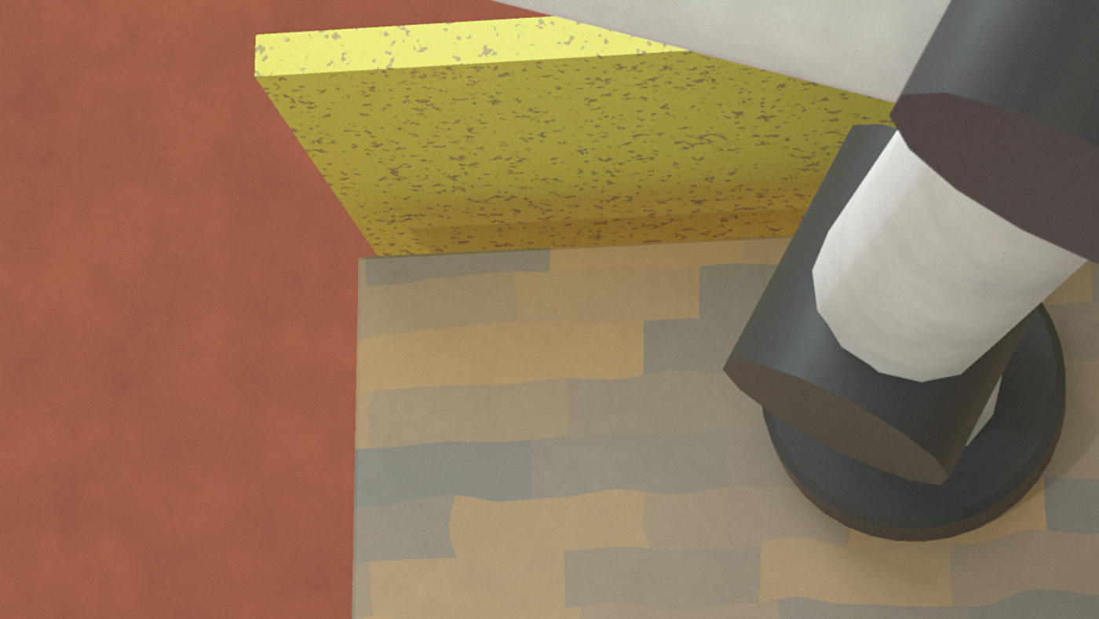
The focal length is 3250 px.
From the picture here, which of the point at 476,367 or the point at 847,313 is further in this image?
the point at 476,367

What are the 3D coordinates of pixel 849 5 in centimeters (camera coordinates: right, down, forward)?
(8.9, -9.0, 96.5)

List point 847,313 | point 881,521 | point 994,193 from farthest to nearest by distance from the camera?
point 881,521
point 847,313
point 994,193

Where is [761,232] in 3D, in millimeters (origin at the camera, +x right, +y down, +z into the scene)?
(109, -40, 1667)

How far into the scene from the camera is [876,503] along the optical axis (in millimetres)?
1494

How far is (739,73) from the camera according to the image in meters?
1.45

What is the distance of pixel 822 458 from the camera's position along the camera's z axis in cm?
150.4

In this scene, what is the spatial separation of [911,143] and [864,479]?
21.42 inches

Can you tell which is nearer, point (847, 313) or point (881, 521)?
point (847, 313)

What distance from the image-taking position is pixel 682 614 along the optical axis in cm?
152.9

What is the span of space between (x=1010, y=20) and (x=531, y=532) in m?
0.68

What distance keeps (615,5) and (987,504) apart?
52.7cm

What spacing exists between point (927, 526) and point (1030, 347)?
0.10 metres

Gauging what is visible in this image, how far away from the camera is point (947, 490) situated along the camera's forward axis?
1.49 meters

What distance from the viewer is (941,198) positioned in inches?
43.00

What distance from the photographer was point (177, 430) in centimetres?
237.8

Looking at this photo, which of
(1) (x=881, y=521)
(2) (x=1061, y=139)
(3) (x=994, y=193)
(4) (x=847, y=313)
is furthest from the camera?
(1) (x=881, y=521)

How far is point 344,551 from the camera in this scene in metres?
2.33

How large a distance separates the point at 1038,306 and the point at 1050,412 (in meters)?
0.05

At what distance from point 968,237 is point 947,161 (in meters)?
0.13

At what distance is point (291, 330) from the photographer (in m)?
2.39

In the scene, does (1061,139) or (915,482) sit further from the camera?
(915,482)

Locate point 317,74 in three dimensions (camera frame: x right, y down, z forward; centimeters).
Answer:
(-10.4, -10.5, 145.5)
